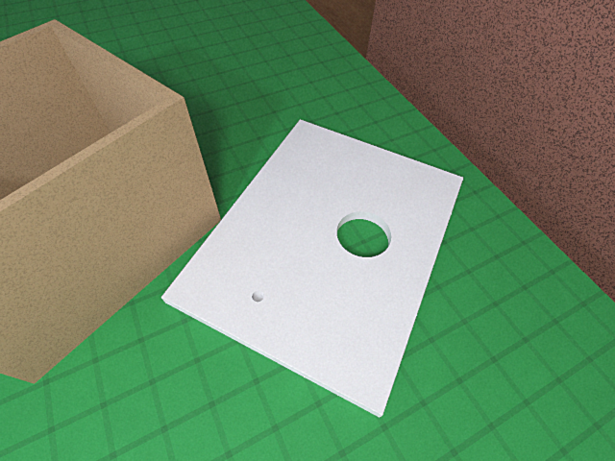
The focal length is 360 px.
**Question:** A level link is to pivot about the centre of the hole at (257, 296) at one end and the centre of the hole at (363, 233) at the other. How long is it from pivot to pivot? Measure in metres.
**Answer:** 0.096

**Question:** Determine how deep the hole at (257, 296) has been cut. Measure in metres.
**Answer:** 0.006

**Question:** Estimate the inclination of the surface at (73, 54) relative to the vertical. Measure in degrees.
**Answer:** 0

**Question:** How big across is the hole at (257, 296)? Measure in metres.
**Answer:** 0.008

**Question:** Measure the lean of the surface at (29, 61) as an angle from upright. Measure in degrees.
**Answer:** 0

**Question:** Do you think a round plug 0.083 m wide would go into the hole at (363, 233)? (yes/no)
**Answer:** no

